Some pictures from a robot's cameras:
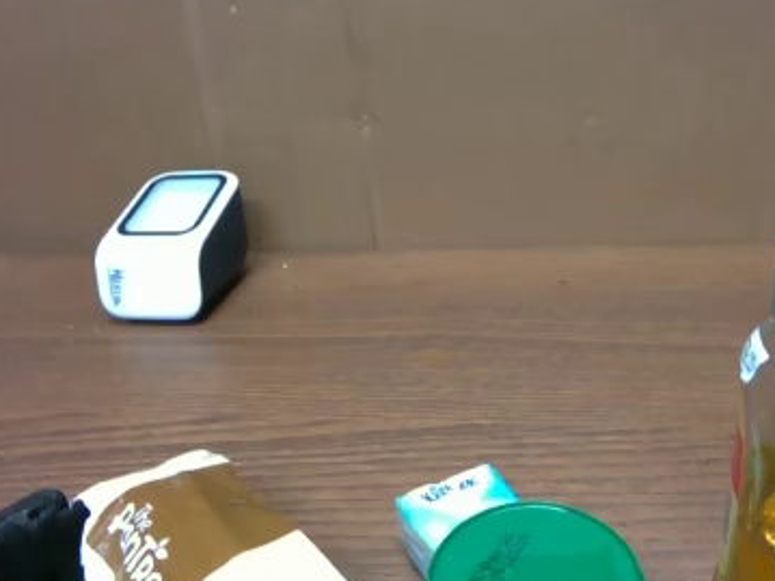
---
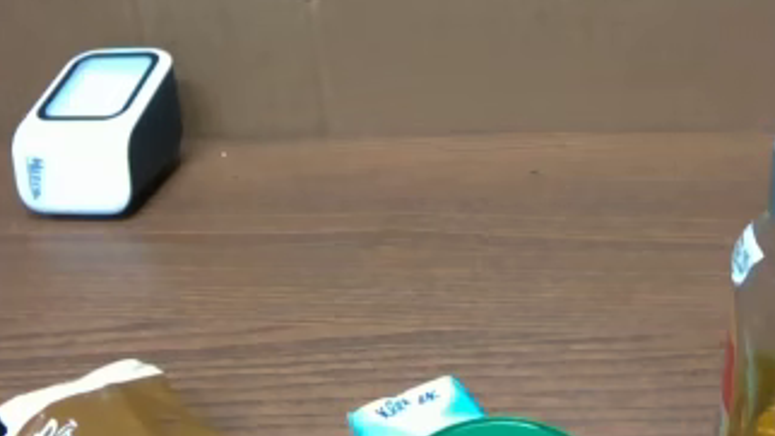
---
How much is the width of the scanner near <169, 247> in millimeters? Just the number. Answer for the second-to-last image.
116
